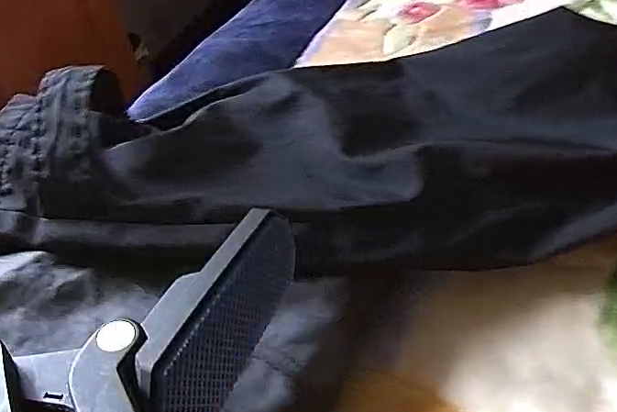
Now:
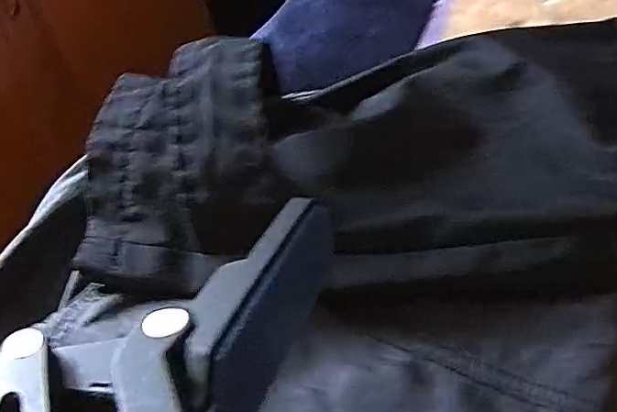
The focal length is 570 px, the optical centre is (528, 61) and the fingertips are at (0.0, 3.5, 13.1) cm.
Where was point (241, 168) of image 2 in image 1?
[71, 155]
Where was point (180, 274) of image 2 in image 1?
[29, 232]
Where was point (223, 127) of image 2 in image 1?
[63, 125]
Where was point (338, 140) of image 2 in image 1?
[146, 145]
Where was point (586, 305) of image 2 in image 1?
[313, 284]
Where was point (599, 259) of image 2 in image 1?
[324, 246]
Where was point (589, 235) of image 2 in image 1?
[317, 225]
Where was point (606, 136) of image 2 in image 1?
[352, 149]
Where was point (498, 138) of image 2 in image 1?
[271, 150]
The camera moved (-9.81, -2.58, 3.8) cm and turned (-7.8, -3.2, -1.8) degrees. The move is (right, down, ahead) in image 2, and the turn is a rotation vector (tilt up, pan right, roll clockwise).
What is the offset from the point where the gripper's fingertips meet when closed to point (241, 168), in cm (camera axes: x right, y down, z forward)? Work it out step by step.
In image 1: (71, 155)
Lens distortion: too large to triangulate
Estimated depth ≈ 16.2 cm
Right of the camera ≈ -9.1 cm
Down from the camera ≈ 3.4 cm
Offset = (right, down, depth) − fingertips = (-9.1, 3.4, 16.2) − (0.0, 3.5, 13.1) = (-9.1, -0.1, 3.1) cm
If I closed now, would that point be between the fingertips? no
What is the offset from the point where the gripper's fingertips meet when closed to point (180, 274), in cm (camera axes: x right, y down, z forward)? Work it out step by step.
In image 1: (29, 232)
Lens distortion: too large to triangulate
Estimated depth ≈ 15.1 cm
Right of the camera ≈ -11.4 cm
Down from the camera ≈ 7.0 cm
Offset = (right, down, depth) − fingertips = (-11.4, 7.0, 15.1) − (0.0, 3.5, 13.1) = (-11.4, 3.5, 2.0) cm
If I closed now, would that point be between the fingertips? no
